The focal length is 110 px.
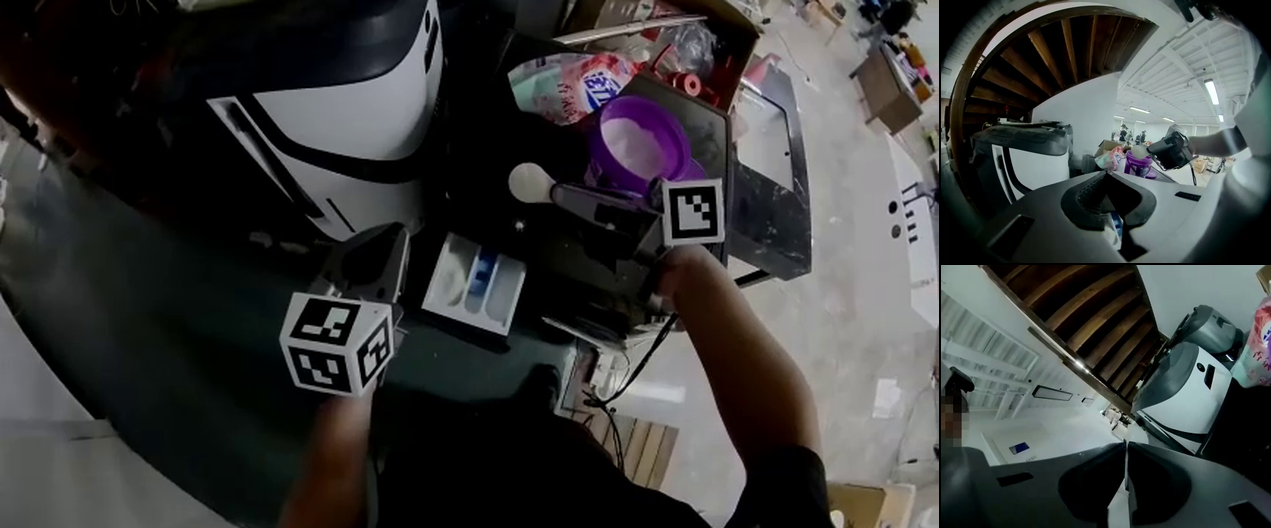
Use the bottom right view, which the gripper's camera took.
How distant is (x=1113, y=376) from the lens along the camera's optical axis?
1513 mm

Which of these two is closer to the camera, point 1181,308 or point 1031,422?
point 1181,308

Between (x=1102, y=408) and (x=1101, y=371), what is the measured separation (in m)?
3.905

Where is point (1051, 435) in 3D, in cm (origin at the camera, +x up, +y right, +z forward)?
(-80.7, -114.6, 215.2)

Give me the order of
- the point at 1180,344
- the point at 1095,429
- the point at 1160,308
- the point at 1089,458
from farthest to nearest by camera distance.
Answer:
1. the point at 1095,429
2. the point at 1160,308
3. the point at 1180,344
4. the point at 1089,458

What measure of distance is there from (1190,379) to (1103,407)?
4889 mm

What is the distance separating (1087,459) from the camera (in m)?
0.072

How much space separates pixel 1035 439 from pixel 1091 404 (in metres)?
3.495

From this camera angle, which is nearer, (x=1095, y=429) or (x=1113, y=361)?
(x=1113, y=361)

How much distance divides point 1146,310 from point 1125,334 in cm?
53.2

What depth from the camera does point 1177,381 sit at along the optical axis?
0.387 metres

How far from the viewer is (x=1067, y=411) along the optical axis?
3.489 meters

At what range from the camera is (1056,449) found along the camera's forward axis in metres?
1.923

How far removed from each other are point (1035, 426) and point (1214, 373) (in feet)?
8.650

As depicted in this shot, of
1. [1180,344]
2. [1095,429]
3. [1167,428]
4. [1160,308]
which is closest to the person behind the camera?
[1180,344]

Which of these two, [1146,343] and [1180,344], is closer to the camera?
[1180,344]

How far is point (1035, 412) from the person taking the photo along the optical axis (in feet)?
7.634

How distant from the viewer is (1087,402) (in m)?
4.436

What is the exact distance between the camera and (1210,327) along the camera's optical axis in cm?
49.4

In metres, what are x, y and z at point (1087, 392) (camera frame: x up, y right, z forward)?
(0.161, -0.780, 4.557)

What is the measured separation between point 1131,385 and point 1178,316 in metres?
1.279

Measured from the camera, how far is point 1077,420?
345.6cm

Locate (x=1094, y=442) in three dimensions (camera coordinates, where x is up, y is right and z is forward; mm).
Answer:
(-1328, -350, 2993)
